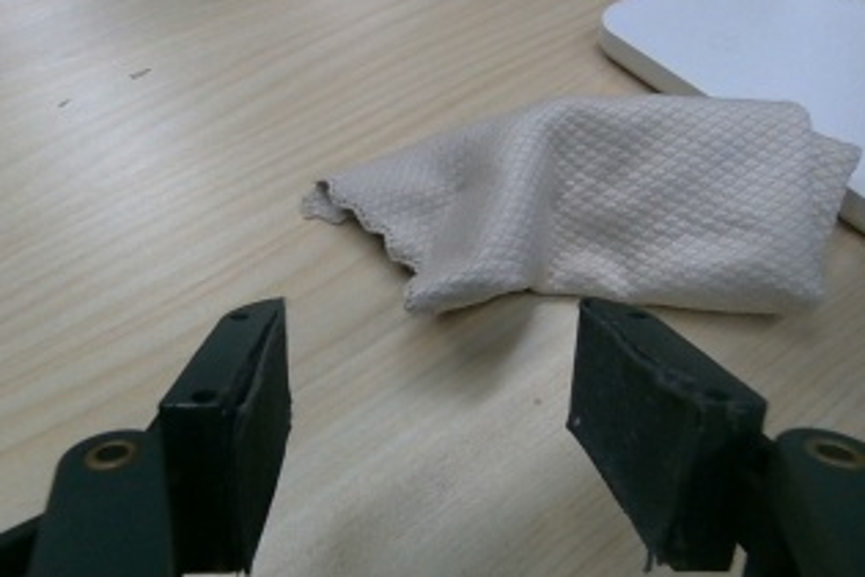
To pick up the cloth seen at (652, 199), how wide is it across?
5 cm
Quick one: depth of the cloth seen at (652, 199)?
16 cm
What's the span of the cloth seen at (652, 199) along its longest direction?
15 cm
